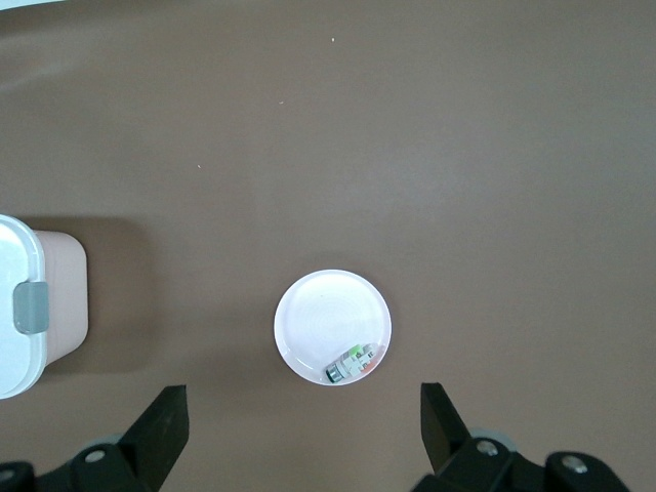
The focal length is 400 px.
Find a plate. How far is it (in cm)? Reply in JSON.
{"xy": [331, 312], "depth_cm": 64.3}
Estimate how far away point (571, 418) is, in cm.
63.9
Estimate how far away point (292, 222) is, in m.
0.64
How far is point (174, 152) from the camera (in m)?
0.64
